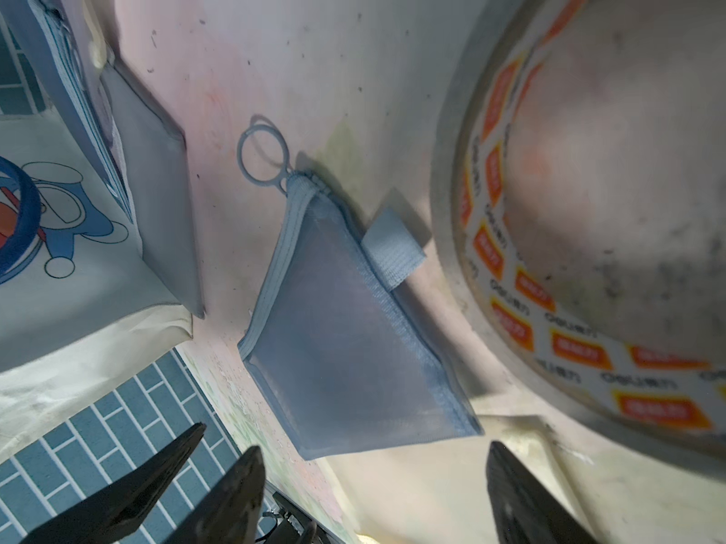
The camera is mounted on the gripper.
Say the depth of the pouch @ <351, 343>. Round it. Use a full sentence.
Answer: The image puts the pouch @ <351, 343> at a depth of 16 centimeters.
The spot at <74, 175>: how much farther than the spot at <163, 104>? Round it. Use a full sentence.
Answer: The spot at <74, 175> is more remote from the camera than the spot at <163, 104> by 19 centimeters.
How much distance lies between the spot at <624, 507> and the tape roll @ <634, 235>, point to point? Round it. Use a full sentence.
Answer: From the spot at <624, 507> to the tape roll @ <634, 235> it is 9 centimeters.
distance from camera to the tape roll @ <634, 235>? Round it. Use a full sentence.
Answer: In camera coordinates, the tape roll @ <634, 235> has a depth of 7 centimeters.
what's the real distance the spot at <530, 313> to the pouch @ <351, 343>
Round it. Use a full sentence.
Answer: In the real scene, the spot at <530, 313> and the pouch @ <351, 343> are separated by 10 centimeters, point to point.
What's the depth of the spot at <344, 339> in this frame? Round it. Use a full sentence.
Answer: The spot at <344, 339> sits 16 centimeters from the camera.
